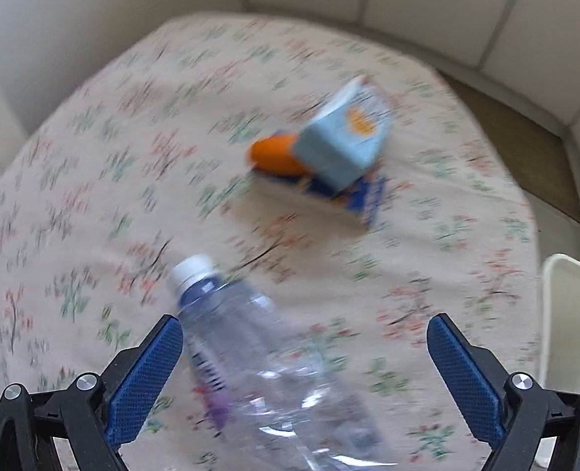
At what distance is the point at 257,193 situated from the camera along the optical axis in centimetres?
24.5

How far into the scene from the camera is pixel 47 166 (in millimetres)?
255

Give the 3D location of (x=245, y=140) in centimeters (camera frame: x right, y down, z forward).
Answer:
(-4.2, -8.8, 27.2)

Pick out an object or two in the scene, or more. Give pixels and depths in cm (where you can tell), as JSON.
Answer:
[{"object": "clear plastic bottle", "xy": [277, 387]}, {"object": "flat blue-and-white pack", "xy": [356, 196], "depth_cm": 23.1}]

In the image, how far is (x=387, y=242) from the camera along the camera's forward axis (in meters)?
0.231

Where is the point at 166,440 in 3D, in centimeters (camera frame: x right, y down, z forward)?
(-8.4, 13.6, 15.7)

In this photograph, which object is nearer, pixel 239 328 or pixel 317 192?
pixel 239 328

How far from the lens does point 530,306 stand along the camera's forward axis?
20.5 centimetres

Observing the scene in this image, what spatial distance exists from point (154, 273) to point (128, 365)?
0.146 m

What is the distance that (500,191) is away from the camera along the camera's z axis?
27.1 centimetres

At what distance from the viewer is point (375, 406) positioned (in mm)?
175

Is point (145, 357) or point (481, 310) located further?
point (481, 310)

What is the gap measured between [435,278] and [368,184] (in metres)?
0.094

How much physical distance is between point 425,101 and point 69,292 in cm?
41.7

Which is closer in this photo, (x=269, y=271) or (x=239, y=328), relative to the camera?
(x=239, y=328)

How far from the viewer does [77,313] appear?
191 mm

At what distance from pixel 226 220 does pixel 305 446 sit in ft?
0.570

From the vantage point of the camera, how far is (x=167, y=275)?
0.692 ft
